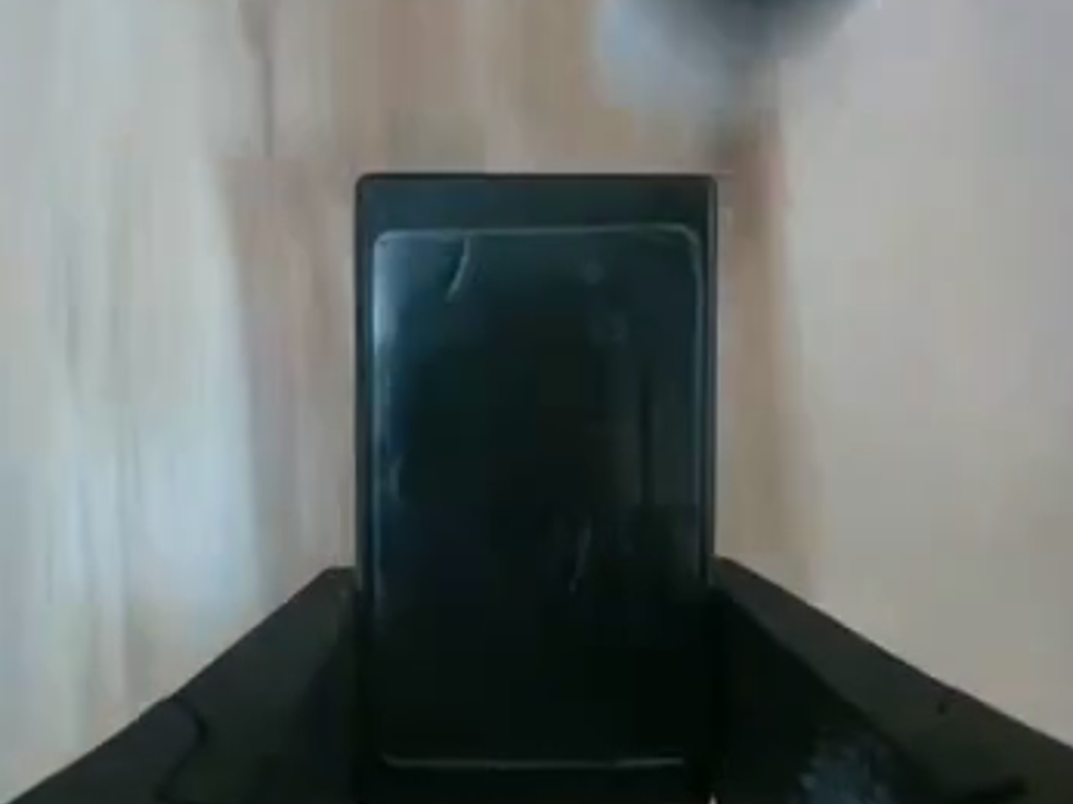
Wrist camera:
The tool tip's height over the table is 4 cm.
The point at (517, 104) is 0 cm above the table.
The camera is 15 cm above the table.
